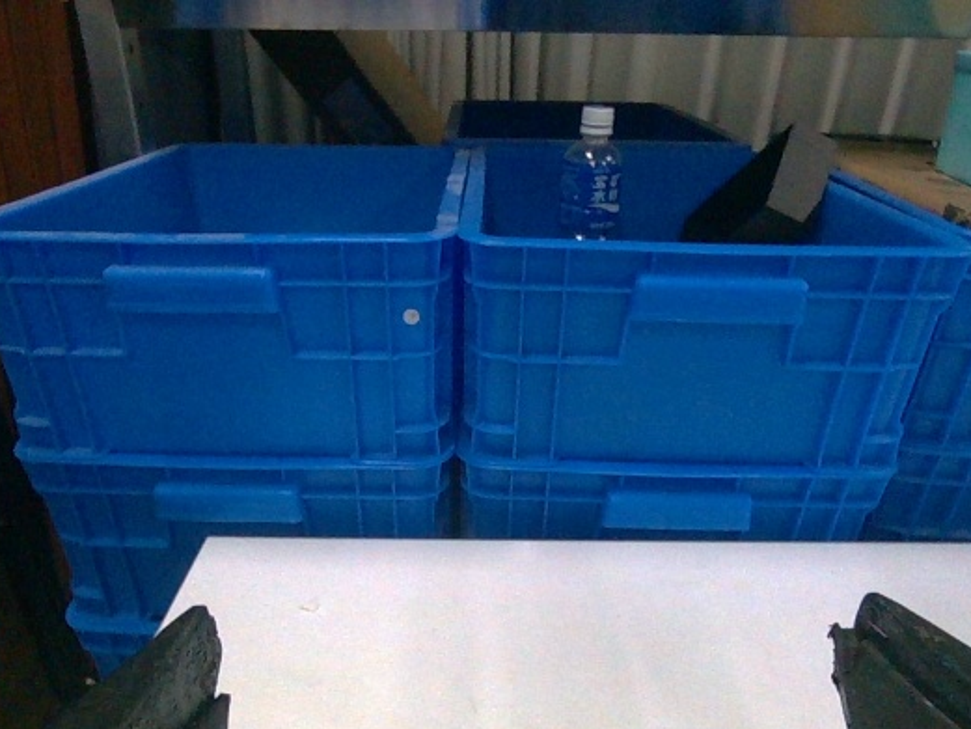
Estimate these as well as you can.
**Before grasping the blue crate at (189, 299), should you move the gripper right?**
nope

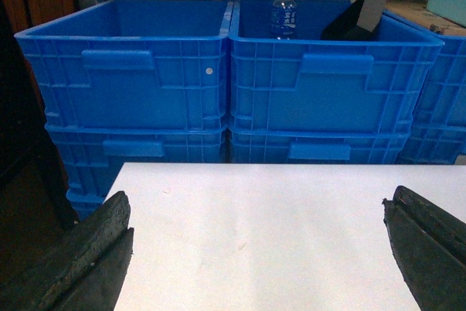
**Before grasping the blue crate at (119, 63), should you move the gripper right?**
nope

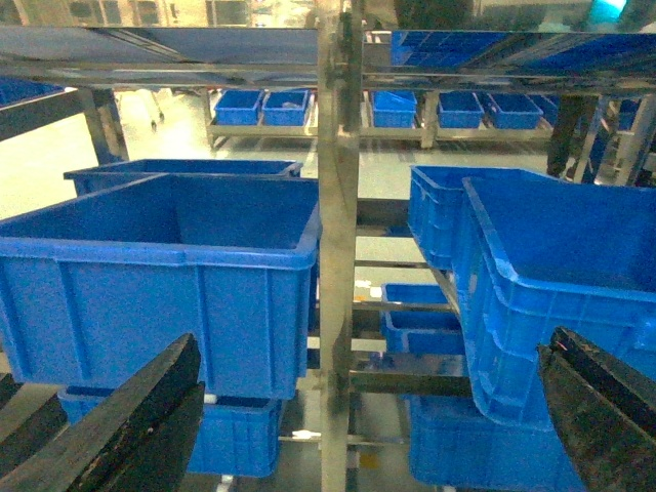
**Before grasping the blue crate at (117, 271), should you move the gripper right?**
nope

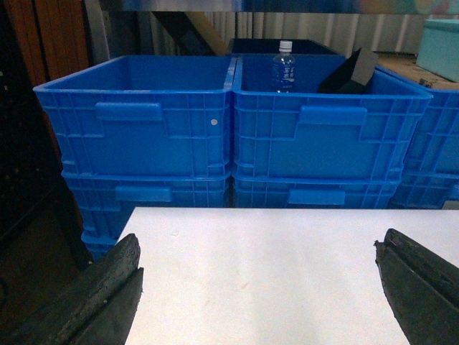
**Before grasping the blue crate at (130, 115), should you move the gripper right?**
nope

